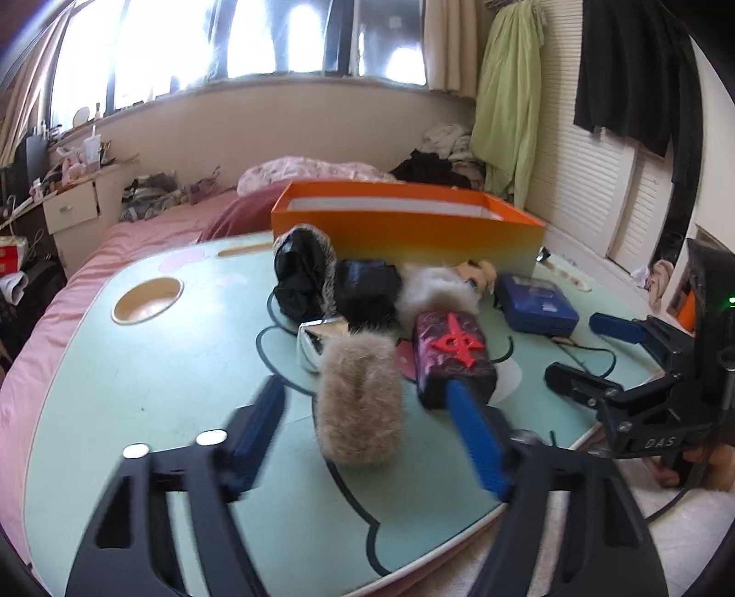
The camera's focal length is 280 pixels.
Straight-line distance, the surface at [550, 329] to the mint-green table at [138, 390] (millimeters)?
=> Looks like 291 millimeters.
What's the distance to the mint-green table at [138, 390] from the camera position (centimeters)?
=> Depth: 12.6 centimeters.
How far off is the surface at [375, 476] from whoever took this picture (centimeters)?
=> The depth is 10.6 centimeters.
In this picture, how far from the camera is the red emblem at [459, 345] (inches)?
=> 5.4 inches.
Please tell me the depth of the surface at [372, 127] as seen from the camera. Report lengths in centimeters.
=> Its depth is about 122.5 centimeters.
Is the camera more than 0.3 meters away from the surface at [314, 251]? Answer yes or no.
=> no
